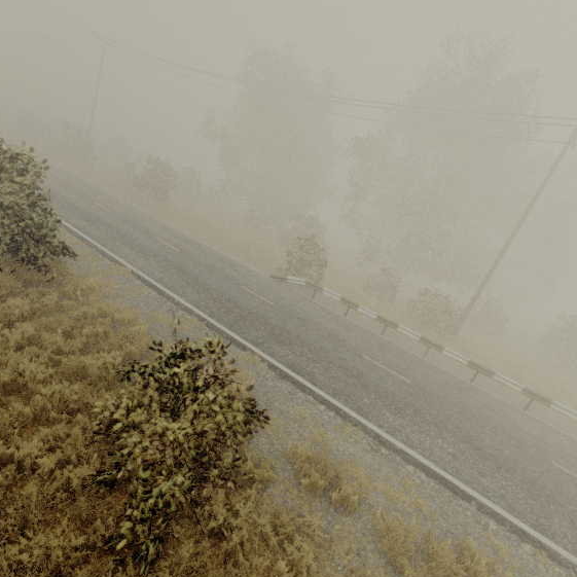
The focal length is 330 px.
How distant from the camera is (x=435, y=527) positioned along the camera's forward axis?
19.9ft

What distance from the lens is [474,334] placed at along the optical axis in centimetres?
2191

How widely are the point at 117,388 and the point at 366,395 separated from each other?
21.2 feet

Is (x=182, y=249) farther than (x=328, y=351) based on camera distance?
Yes

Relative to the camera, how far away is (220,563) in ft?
14.2

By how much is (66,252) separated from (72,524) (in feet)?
24.0

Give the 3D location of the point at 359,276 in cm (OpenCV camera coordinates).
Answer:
(610, -101, 2899)

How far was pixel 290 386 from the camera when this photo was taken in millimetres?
8711

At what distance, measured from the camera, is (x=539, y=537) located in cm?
662

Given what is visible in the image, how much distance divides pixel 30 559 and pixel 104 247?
1185 cm

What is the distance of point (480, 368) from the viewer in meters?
13.7

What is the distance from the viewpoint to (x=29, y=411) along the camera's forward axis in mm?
5063

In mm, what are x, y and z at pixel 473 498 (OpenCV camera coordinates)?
(3938, 4491, 7039)

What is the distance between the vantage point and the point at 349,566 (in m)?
4.81

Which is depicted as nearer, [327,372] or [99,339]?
[99,339]

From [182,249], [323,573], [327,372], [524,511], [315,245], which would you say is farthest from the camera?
[315,245]

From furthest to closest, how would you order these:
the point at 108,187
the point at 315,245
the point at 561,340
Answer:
the point at 108,187
the point at 561,340
the point at 315,245

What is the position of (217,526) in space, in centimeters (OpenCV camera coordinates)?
(-100, 335, 445)

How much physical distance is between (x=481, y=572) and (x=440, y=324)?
14.9 m

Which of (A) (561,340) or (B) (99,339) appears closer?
(B) (99,339)

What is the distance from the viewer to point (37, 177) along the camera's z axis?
9.20 m
